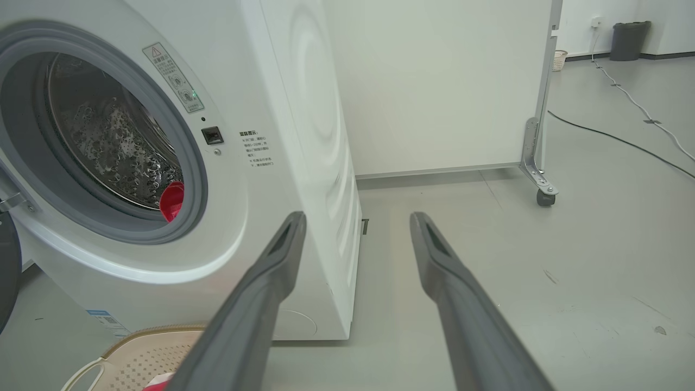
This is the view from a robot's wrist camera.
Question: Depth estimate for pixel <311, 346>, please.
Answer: 53.1 cm

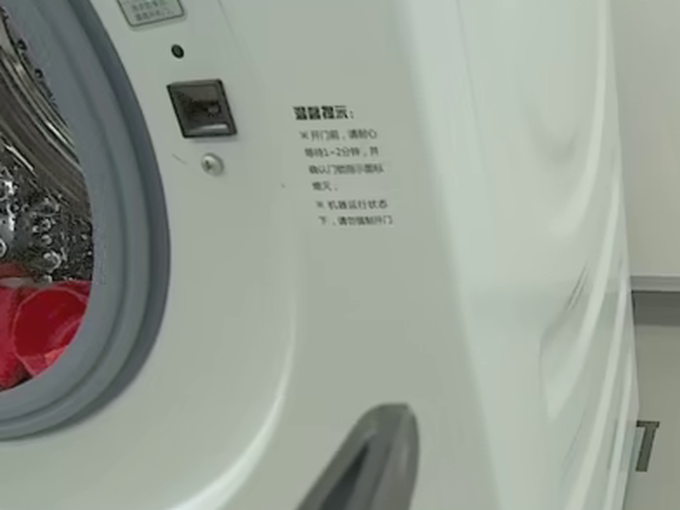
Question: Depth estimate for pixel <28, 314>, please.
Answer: 49.4 cm

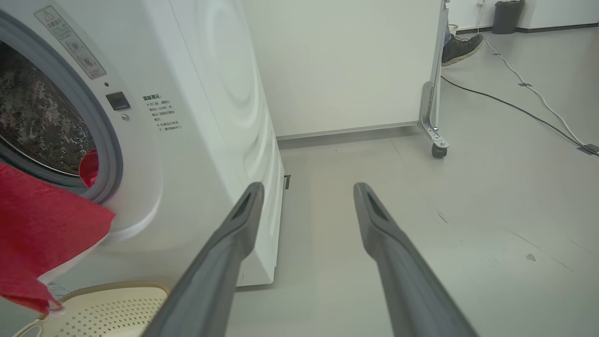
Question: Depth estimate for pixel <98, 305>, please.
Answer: 42.4 cm

